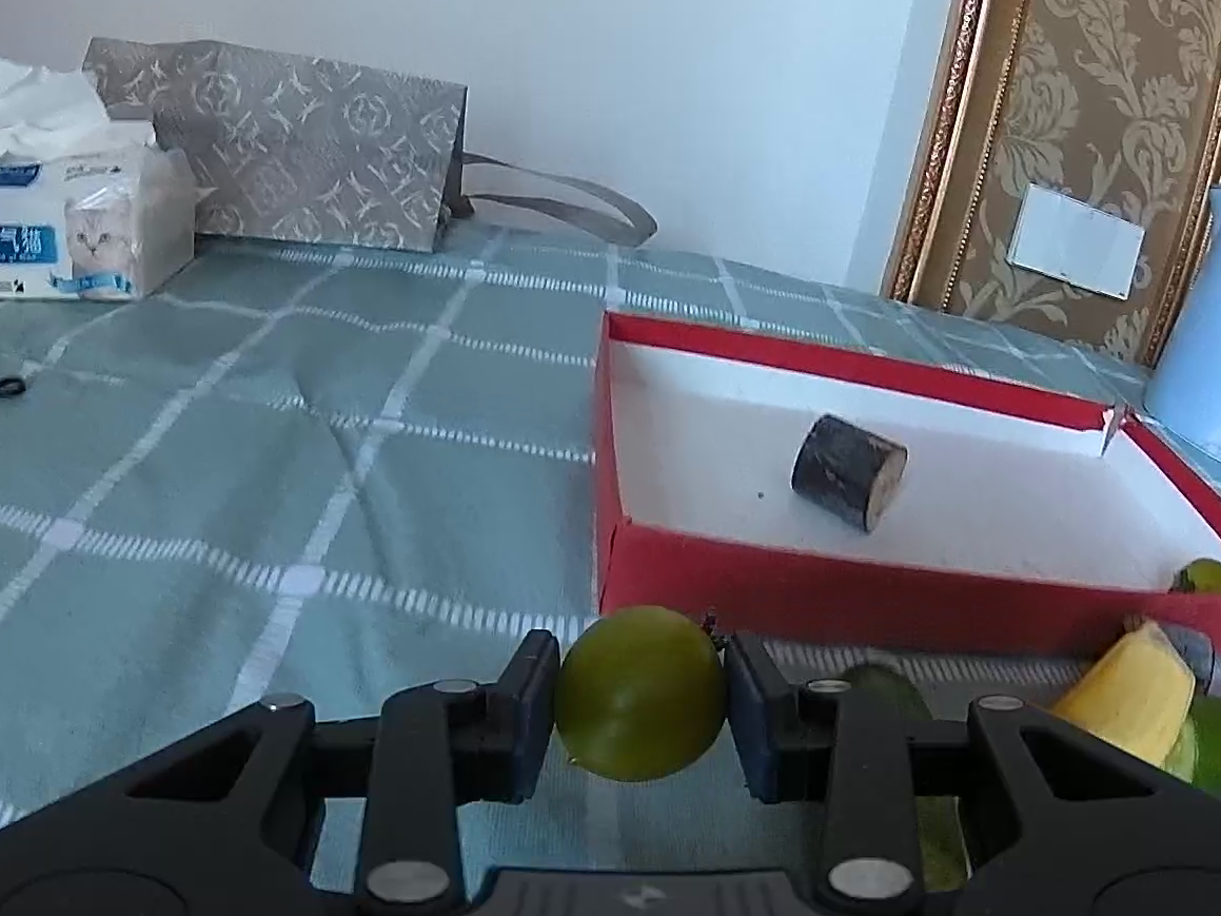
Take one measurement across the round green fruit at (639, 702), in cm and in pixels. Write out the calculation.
Real size ~ 3.1 cm
Opposite edges: (639, 607), (639, 780)
Apparent size = 780 - 607 = 173 px
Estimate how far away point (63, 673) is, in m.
0.158
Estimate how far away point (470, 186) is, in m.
0.593
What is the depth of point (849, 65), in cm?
73.8
